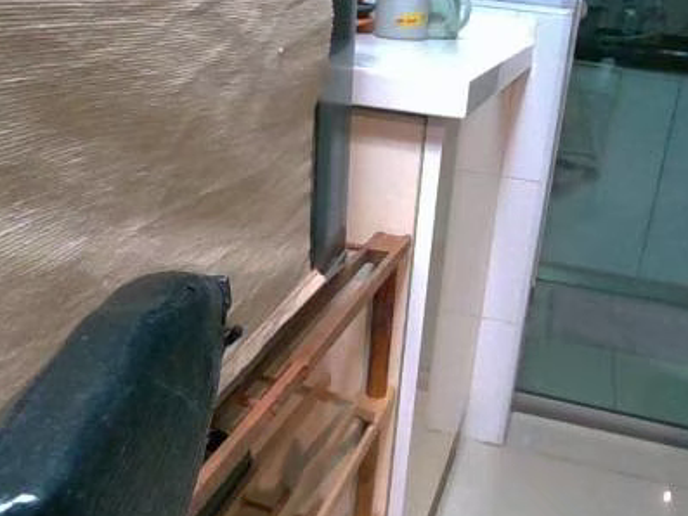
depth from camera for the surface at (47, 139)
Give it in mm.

245 mm.

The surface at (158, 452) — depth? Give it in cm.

7.6 cm.

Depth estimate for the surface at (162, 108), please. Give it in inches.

11.7 in.

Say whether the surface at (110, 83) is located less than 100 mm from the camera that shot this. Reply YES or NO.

NO.

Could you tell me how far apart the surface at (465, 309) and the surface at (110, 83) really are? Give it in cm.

76.0 cm.

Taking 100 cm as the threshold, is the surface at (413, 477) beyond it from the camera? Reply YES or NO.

NO.

